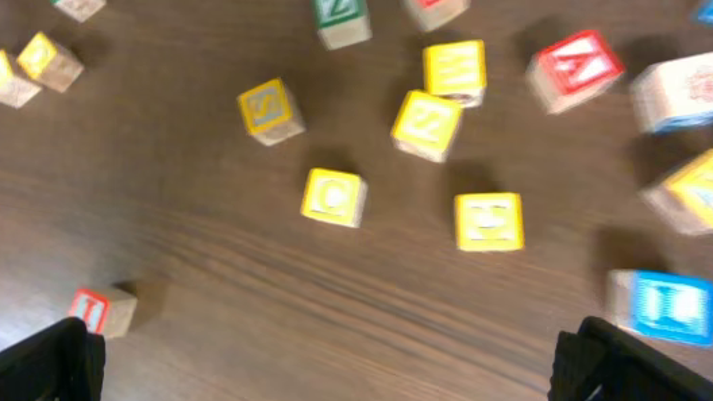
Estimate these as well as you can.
Suppose the block at (269, 105) was accidentally set down in the yellow cube at (488, 211)'s spot. To return it, should it go left or right in this view?
left
After rotating the image 360 degrees, is the block at (269, 105) on the left or right of the yellow cube at (488, 211)?
left
